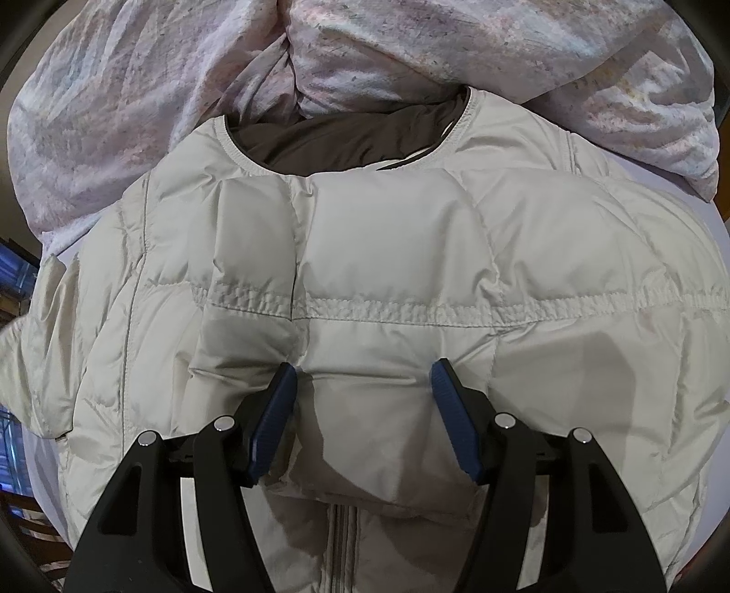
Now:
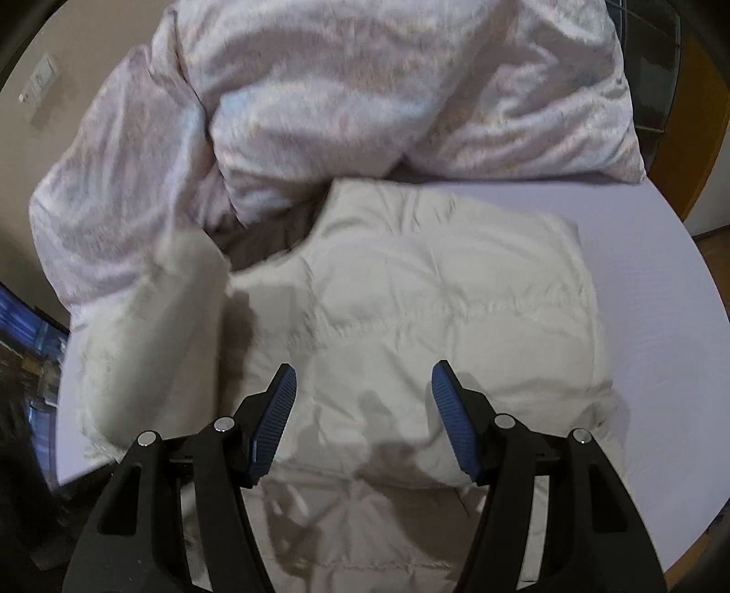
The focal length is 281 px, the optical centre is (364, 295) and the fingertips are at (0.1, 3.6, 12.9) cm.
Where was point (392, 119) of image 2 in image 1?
[561, 47]
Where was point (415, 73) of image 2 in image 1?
[593, 16]
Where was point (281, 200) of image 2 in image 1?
[386, 92]
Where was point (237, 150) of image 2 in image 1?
[342, 8]
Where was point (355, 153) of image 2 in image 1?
[508, 64]
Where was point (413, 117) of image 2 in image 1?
[581, 56]
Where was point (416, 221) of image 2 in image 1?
[577, 165]
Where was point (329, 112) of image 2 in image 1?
[491, 6]
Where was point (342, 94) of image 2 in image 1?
out of view
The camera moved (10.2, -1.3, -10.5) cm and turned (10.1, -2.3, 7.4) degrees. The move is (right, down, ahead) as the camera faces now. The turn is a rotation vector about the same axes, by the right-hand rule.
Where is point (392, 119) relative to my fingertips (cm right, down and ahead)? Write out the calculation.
Same point in image 1: (561, 47)
Lens distortion: too large to triangulate
Depth ≈ 23.1 cm
Right of the camera ≈ 2.7 cm
Down from the camera ≈ -16.9 cm
From the fingertips = (right, down, depth) - fingertips = (2.7, -16.9, 23.1) - (0.1, 3.6, 12.9) = (2.6, -20.5, 10.2) cm
Between the fingers? no
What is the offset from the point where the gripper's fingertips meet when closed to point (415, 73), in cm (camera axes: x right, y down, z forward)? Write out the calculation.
Same point in image 1: (593, 16)
Lens distortion: too large to triangulate
Depth ≈ 20.2 cm
Right of the camera ≈ 4.9 cm
Down from the camera ≈ -21.2 cm
From the fingertips = (right, down, depth) - fingertips = (4.9, -21.2, 20.2) - (0.1, 3.6, 12.9) = (4.8, -24.8, 7.3) cm
Between the fingers? no
